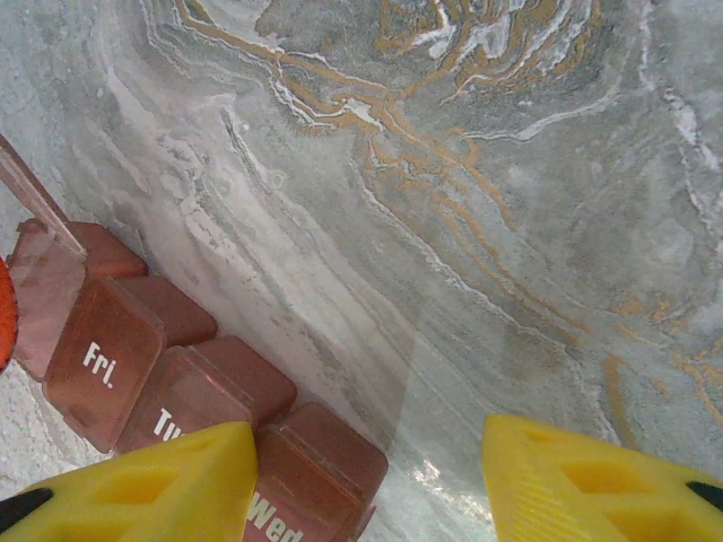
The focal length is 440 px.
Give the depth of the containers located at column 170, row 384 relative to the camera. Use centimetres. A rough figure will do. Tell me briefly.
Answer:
It's roughly 10 centimetres from the lens.
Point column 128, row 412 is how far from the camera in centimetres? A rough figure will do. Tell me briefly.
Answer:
Maybe 10 centimetres.
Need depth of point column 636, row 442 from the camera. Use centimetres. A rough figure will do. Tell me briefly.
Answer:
Roughly 9 centimetres from the viewpoint.
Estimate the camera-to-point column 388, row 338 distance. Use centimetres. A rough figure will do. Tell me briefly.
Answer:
11 centimetres from the camera.
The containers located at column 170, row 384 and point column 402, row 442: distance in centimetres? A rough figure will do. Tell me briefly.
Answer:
6 centimetres
